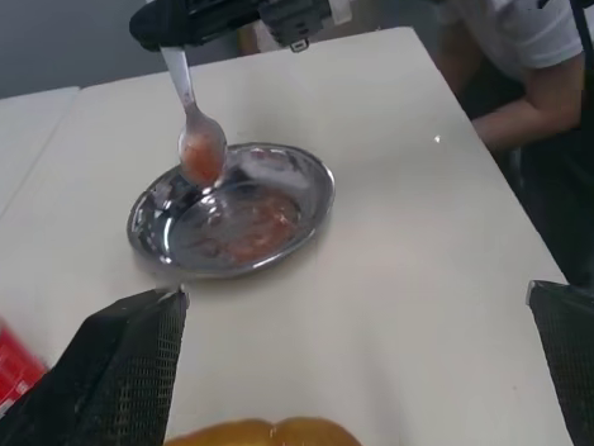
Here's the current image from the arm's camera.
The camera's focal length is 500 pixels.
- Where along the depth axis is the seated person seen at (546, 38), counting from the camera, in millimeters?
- Approximately 703 mm
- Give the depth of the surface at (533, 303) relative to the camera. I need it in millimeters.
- Approximately 96 mm
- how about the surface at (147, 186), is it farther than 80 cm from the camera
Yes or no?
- No
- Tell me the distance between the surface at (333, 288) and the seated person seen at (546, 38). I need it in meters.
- Approximately 0.598 m
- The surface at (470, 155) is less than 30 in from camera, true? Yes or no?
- Yes
